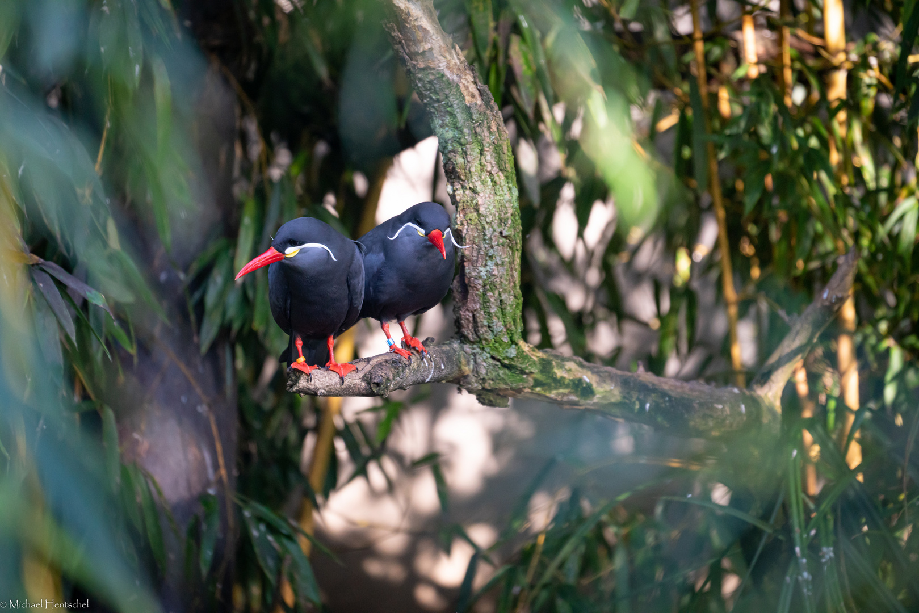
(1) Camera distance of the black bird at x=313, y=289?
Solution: About 0.971 metres.
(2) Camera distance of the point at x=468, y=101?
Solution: About 1.066 metres.
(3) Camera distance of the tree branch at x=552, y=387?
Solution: About 1.230 metres.
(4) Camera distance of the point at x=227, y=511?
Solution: About 1.622 metres.
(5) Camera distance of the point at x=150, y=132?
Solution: About 1.318 metres.
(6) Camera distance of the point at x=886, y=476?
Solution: About 1.539 metres.
